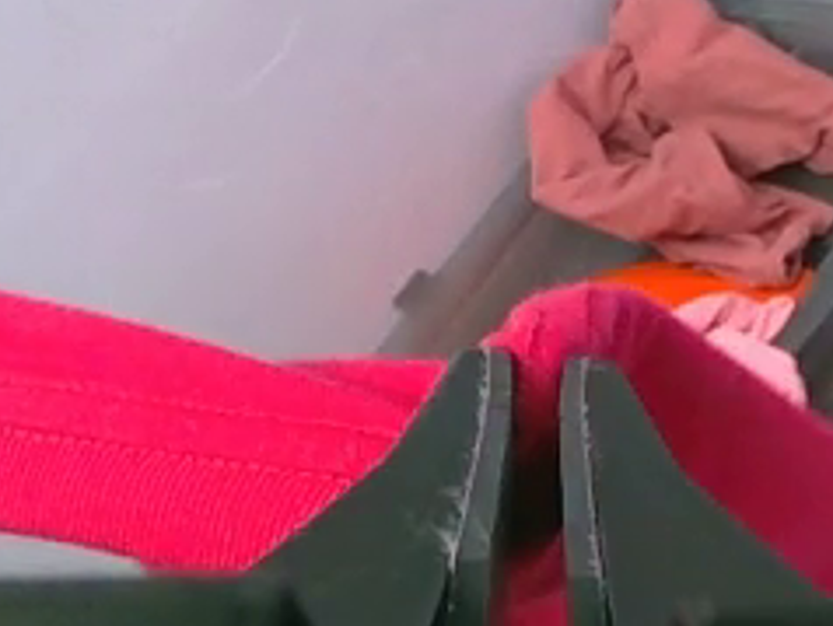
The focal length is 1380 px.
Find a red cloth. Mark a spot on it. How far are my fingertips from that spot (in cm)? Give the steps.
Where the fingertips would meet: pixel (539, 370), depth: about 14.9 cm
Red cloth: pixel (649, 138), depth: about 99.7 cm
Ahead = object depth - fingertip depth = 99.7 - 14.9 = 84.8 cm
Right of the fingertips: about 6.4 cm
Down from the fingertips: about -6.6 cm
Distance = sqrt(ahead^2 + right^2 + down^2) = sqrt(84.8^2 + 6.4^2 + (-6.6)^2) = 85.3 cm
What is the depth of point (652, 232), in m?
0.94
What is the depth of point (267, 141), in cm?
88.9
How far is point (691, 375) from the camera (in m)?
0.15
